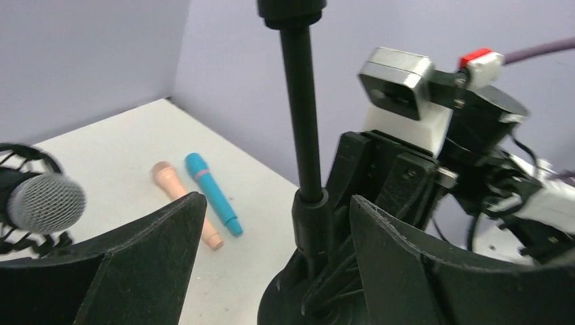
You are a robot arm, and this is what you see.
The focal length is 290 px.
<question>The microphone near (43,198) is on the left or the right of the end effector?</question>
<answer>To reach the microphone near (43,198), the hand has to go left.</answer>
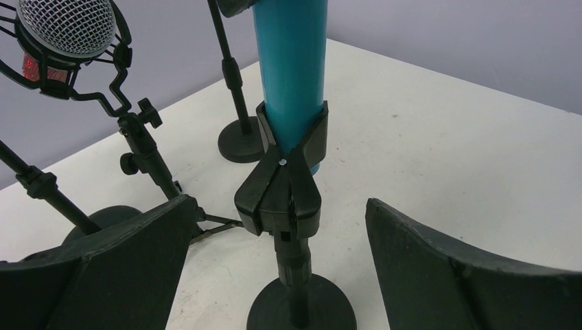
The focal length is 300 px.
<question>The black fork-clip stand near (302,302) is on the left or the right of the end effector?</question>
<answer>To reach the black fork-clip stand near (302,302), the hand has to go right.</answer>
